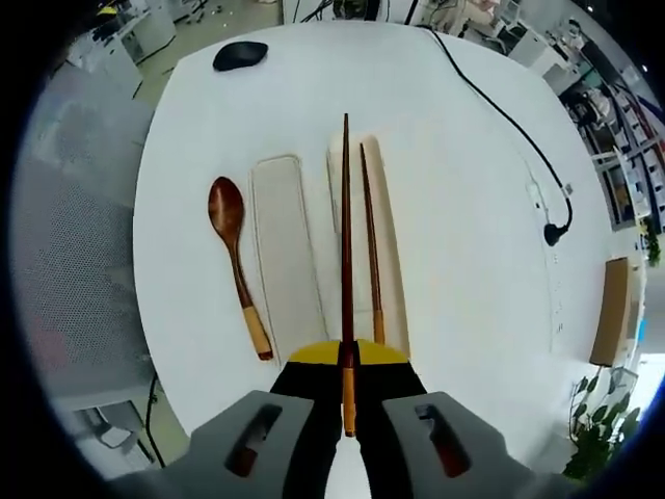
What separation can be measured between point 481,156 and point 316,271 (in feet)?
0.898

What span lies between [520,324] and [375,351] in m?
0.269

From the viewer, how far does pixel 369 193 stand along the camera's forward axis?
0.212m

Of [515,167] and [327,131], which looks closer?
[327,131]

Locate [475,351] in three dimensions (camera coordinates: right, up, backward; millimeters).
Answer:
(159, -131, -206)

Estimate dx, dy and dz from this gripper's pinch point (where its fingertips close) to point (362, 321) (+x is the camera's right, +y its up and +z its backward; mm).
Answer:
(6, -17, -65)

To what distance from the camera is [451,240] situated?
8.85 inches

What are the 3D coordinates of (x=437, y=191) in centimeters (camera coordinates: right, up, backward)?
(10.9, 5.9, -23.3)

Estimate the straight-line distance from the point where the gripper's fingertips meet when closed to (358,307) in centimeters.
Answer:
6.7

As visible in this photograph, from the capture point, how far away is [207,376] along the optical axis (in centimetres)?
17.5

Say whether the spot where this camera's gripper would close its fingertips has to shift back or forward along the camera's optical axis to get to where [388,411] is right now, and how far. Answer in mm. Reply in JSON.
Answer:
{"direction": "back", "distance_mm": 75}

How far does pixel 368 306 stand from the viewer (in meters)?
0.195

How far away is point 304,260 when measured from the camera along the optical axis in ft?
0.673

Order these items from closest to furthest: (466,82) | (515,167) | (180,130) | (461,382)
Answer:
1. (461,382)
2. (180,130)
3. (515,167)
4. (466,82)

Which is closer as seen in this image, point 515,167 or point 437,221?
point 437,221

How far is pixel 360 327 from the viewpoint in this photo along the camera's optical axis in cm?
19.2

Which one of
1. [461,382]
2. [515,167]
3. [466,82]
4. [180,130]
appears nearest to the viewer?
[461,382]

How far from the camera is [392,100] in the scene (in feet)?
0.828

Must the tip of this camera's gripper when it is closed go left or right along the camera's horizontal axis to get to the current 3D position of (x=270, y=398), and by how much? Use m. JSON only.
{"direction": "left", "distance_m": 0.036}

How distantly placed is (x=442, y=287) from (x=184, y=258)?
0.281 metres

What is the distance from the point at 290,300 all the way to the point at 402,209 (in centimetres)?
14.7

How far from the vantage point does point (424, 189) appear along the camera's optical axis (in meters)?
0.232

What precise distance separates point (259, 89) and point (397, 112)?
196 mm

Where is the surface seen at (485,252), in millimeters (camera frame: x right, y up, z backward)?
(173, -11, -227)

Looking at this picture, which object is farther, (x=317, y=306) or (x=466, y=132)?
(x=466, y=132)

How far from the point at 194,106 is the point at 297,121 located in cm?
18.1

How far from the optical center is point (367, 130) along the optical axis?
239mm
